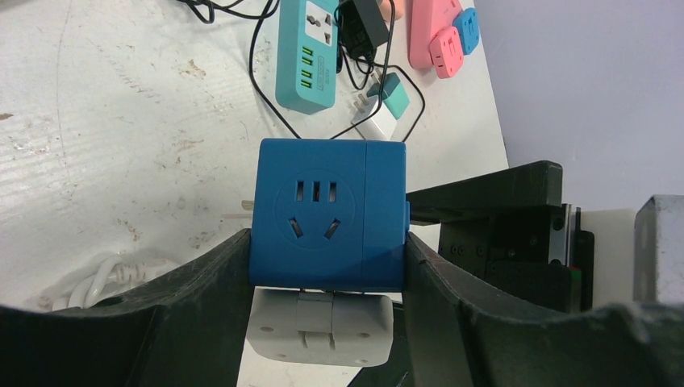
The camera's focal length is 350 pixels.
Looking at this photo, is the spot at 144,317 or the spot at 383,224 farther from where the picture was taken?
The spot at 383,224
Could you estimate how far the spot at 198,119 is from the camera?
28 cm
What depth would a depth sensor at the camera report for the spot at 45,151?
21 cm
Can you tell how far the spot at 18,232 is from the camera?
20 cm
What's the depth to the spot at 419,173?
50 cm
what is distance of the spot at 672,185 to the camera
64 cm
